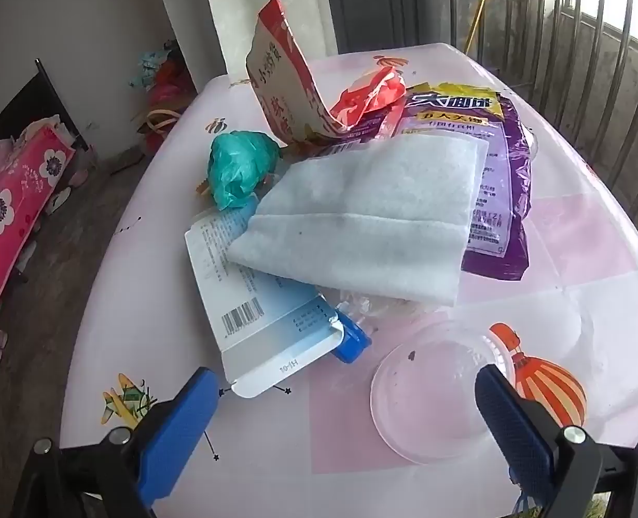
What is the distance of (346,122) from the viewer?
0.730 ft

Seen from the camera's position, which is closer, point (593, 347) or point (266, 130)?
point (593, 347)

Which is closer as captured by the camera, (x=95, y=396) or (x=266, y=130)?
(x=95, y=396)

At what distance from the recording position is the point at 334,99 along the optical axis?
1.439 feet

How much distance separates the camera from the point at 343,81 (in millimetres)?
485

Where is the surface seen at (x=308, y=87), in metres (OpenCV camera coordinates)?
(-0.010, -0.128, 0.217)

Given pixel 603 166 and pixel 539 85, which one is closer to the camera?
pixel 603 166

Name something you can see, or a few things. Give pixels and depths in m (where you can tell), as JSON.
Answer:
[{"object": "red-and-white bag", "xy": [283, 93], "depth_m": 0.266}, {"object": "purple wrapper", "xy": [496, 196], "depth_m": 0.149}, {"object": "clear cup", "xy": [429, 393]}, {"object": "white cloth", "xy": [372, 233], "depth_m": 0.164}, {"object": "blue-and-white card", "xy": [252, 310], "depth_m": 0.195}, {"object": "teal bag", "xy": [239, 168], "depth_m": 0.242}]

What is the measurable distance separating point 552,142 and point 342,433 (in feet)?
1.291

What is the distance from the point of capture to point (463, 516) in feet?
0.395

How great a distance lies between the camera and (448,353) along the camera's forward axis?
18.5 cm

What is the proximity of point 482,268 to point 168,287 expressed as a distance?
25.0 cm

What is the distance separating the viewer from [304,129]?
279mm

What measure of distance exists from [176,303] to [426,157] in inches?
8.74

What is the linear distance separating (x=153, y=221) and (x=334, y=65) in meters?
0.460

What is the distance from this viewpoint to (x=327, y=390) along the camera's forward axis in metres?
0.187

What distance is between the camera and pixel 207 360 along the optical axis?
0.705ft

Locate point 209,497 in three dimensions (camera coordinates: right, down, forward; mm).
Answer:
(-74, 147, 153)
